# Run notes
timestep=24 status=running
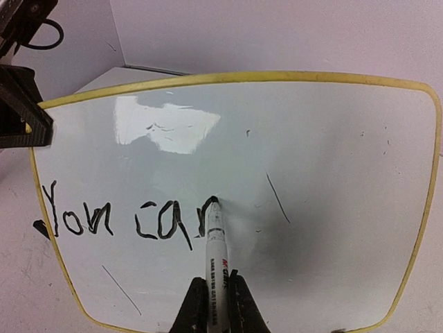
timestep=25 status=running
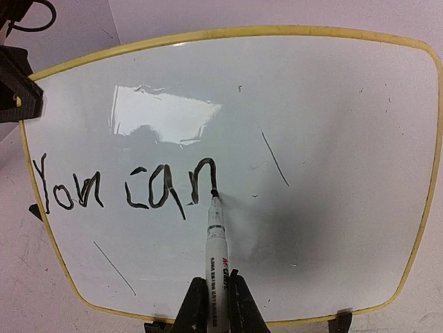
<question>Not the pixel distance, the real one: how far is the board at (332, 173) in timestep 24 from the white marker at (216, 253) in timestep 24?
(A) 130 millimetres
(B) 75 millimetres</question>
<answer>B</answer>
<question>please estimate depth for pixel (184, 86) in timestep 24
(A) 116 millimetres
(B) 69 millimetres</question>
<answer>A</answer>
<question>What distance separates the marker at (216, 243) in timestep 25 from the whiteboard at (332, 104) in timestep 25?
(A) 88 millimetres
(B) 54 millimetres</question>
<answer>A</answer>
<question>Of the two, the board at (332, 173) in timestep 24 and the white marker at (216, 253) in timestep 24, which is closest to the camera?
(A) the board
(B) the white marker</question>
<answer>B</answer>
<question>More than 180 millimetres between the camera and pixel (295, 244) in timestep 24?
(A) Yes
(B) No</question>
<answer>B</answer>
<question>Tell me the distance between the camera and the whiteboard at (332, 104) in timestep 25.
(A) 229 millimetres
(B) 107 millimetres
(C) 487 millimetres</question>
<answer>B</answer>
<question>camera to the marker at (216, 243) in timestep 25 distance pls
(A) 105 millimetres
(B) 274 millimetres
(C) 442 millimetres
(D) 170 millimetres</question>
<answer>A</answer>
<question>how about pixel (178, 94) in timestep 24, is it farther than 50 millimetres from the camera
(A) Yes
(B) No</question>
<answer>A</answer>
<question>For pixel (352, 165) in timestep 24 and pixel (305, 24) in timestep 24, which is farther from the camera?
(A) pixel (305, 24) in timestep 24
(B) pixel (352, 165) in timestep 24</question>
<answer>A</answer>
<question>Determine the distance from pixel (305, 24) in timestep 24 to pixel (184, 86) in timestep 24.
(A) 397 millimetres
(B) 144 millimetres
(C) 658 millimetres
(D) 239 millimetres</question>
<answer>A</answer>
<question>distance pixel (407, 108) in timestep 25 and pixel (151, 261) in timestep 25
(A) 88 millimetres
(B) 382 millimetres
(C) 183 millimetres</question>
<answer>C</answer>
